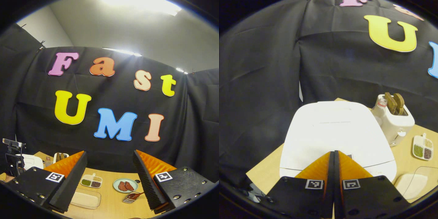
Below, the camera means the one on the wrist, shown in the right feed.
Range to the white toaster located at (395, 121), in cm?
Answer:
31
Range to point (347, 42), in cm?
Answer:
53
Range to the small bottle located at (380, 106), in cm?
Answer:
33
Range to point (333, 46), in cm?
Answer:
59
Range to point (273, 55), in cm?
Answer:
54
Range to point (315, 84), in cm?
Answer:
88
